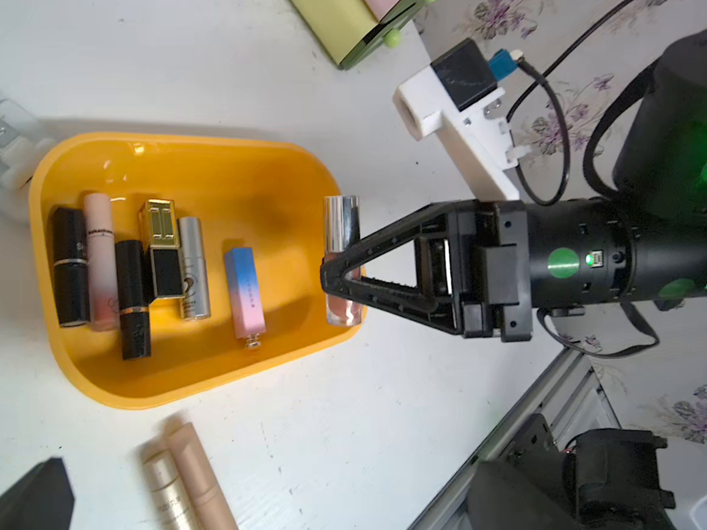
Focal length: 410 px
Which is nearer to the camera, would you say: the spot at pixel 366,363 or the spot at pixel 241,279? spot at pixel 241,279
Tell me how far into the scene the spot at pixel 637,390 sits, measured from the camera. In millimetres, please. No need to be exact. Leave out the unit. 740
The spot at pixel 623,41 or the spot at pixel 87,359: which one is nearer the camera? spot at pixel 87,359
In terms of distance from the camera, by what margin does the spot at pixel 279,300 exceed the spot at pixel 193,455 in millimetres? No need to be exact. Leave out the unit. 103
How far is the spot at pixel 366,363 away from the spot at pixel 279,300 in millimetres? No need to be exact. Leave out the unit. 114
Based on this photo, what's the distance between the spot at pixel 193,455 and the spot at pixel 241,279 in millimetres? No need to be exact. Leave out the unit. 126
